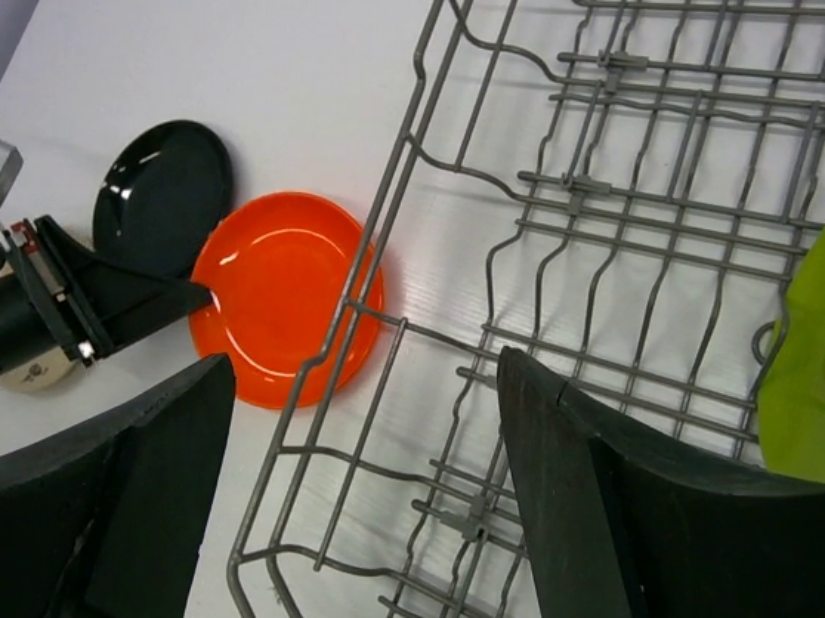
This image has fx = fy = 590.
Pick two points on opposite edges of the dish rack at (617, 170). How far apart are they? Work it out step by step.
Real span ≈ 22.2 cm
Edge pixels: (368, 216), (770, 361)
Span in the image = √((770 − 368)² + (361 − 216)²) = 427 px
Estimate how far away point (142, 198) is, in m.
0.504
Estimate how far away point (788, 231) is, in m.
0.307
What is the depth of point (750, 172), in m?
0.317
